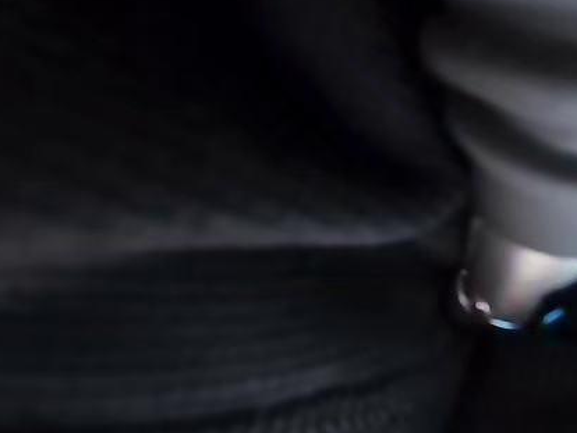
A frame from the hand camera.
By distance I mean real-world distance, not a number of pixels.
Between the point at x=180, y=320 and the point at x=534, y=82, the distance is 6.3 centimeters.
A string stretched from the point at x=92, y=380 to the point at x=494, y=21 would measure 7.5 centimeters.
In this image, the depth of the point at x=534, y=82 is roughly 6.0 centimeters.
